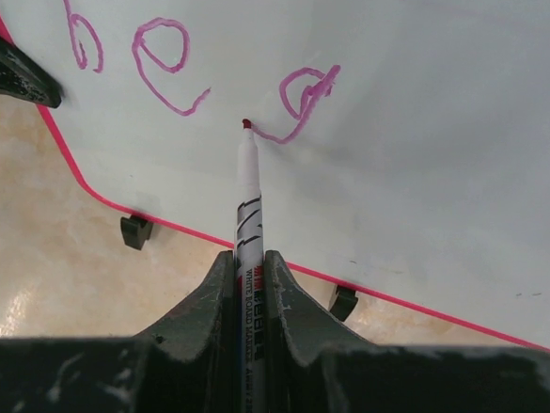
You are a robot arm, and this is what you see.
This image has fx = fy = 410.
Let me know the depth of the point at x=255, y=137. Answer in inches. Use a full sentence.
The point at x=255, y=137 appears at a camera distance of 7.0 inches.
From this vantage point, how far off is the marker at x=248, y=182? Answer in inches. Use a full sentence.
Seen from the camera, the marker at x=248, y=182 lies at a depth of 6.0 inches.
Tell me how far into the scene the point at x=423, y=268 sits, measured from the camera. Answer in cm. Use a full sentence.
The camera sees the point at x=423, y=268 at a depth of 22.6 centimetres.
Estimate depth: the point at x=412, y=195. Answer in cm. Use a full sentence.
Along the camera's viewing axis, the point at x=412, y=195 is 17.8 centimetres out.
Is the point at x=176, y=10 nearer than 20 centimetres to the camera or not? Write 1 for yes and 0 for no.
1
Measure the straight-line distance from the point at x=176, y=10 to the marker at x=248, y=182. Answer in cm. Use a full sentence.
The distance from the point at x=176, y=10 to the marker at x=248, y=182 is 6.4 centimetres.
